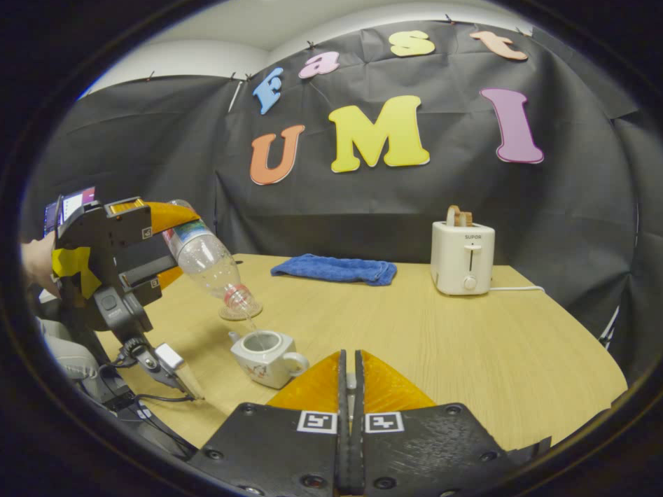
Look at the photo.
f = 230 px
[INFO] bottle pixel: x=208, y=265
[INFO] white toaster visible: 1
